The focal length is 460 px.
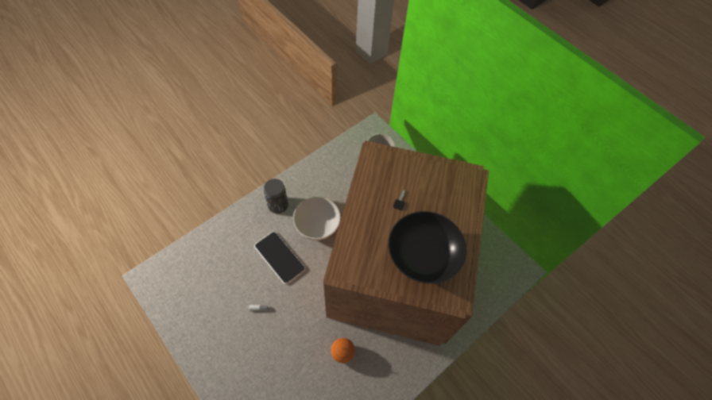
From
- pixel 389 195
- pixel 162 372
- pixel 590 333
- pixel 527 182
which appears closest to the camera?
pixel 389 195

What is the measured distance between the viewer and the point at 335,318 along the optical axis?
1261 millimetres

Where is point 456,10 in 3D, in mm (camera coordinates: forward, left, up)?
(1198, -260, 490)

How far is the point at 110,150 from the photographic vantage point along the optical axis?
2346 millimetres

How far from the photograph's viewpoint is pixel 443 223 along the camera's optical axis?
1071 mm

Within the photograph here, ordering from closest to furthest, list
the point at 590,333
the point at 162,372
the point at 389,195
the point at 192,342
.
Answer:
the point at 389,195 → the point at 192,342 → the point at 162,372 → the point at 590,333

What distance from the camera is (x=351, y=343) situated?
3.939ft

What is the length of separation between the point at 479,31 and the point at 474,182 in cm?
38.6

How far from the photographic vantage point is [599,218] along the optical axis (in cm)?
121.6

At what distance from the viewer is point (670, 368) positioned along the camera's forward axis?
192.2 centimetres

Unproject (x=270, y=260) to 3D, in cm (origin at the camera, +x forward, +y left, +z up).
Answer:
(134.3, 24.7, -17.6)

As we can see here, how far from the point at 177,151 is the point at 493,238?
166.9cm

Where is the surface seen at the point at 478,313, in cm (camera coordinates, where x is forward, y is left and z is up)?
(129.7, -34.4, -31.9)

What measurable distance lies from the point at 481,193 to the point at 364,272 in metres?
0.364

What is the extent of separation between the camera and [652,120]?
0.946 metres

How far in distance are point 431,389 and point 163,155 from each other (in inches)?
66.36

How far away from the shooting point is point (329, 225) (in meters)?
1.407

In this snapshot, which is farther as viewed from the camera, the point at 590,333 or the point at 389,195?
the point at 590,333

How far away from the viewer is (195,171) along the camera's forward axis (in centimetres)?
230.5

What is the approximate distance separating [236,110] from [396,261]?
1.756 m

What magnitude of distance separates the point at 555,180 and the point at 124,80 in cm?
233.0

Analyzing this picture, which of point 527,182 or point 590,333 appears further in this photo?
point 590,333
